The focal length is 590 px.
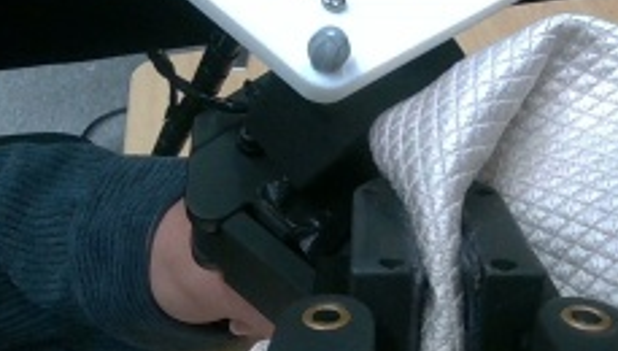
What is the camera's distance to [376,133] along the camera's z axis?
11.0cm

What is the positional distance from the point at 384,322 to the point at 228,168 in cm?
7.1

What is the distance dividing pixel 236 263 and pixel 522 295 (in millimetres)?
79

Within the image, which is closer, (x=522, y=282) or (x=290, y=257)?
(x=522, y=282)

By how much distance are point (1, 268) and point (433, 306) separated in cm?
20.2

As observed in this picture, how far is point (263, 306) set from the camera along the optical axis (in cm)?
14.5

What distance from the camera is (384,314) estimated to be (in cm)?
7.6

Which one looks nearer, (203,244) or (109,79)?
(203,244)

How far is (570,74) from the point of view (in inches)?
4.07

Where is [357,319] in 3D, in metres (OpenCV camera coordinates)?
(0.006, 0.017, 0.069)

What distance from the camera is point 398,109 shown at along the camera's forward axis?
101 mm

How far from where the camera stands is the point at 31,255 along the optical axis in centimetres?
22.4

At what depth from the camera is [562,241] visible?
3.82 inches

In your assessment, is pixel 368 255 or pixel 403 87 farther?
pixel 403 87

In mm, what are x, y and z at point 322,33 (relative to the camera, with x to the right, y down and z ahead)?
(2, -20, 85)

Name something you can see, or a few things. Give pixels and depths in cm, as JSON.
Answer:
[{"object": "cloth", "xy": [603, 160], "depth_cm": 9.9}]

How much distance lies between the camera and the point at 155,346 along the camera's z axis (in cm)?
23.3

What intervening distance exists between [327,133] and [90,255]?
128mm
